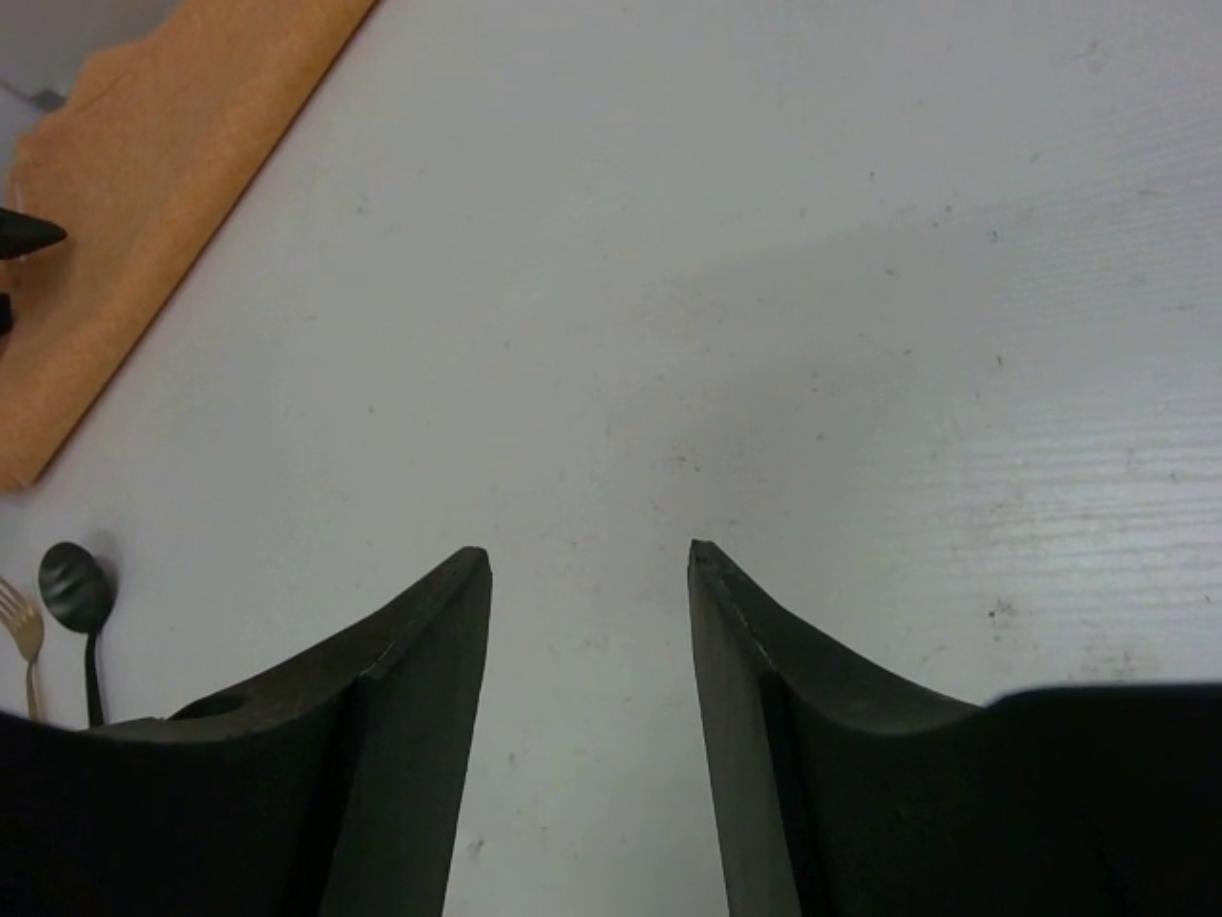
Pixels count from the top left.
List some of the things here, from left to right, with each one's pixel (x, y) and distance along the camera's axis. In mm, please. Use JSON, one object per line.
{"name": "wooden fork", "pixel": [20, 616], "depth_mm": 462}
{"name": "black spoon", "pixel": [73, 585], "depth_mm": 411}
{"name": "orange cloth", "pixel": [159, 136], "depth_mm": 507}

